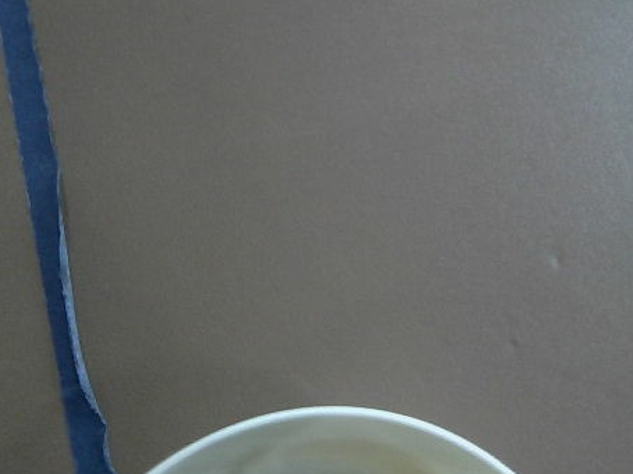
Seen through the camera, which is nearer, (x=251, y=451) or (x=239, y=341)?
(x=251, y=451)

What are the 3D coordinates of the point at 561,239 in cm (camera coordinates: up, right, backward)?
(-0.1, 7.5, -20.0)

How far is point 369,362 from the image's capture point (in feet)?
0.60

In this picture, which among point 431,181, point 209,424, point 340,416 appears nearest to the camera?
point 340,416

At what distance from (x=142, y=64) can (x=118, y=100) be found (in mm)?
14

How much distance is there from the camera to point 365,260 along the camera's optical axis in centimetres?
19.1

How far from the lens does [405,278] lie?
191 millimetres

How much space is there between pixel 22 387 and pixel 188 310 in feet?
0.16

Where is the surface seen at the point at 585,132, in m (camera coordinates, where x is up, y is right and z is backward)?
(0.034, 0.087, -0.210)

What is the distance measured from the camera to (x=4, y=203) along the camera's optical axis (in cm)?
18.4

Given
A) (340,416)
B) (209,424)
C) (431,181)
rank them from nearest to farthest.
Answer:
(340,416) → (209,424) → (431,181)

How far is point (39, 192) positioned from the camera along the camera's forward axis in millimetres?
186

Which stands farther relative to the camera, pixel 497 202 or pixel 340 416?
pixel 497 202

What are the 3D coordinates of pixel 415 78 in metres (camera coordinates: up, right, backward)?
(0.051, 0.032, -0.208)

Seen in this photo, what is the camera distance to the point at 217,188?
0.19m

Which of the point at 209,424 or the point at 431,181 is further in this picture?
the point at 431,181

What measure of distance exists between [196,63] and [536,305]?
0.417ft

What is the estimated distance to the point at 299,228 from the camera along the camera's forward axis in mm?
192

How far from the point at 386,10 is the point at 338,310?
0.331 ft

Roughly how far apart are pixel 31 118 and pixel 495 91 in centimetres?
14.4

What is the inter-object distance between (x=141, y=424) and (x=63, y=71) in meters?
0.11

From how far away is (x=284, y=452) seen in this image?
0.534 ft

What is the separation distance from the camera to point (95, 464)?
0.17 m
